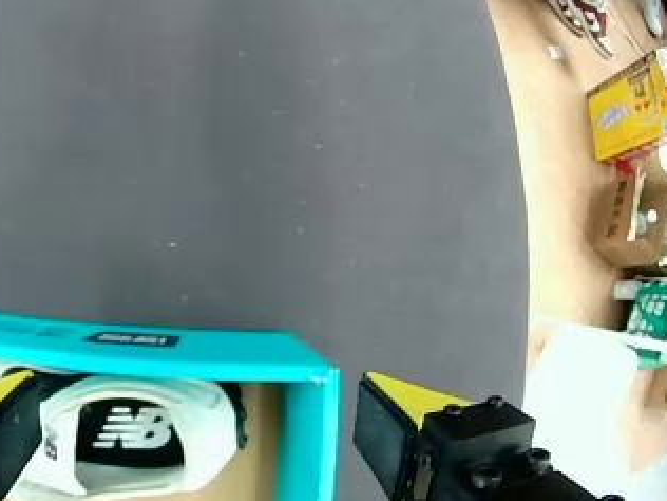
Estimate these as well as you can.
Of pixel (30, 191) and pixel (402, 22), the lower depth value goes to pixel (30, 191).
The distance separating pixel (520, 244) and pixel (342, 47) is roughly twenty-five centimetres.
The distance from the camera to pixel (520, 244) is forty-one centimetres.
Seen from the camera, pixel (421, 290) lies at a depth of thirty-eight centimetres.
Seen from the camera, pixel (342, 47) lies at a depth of thirty-eight centimetres.
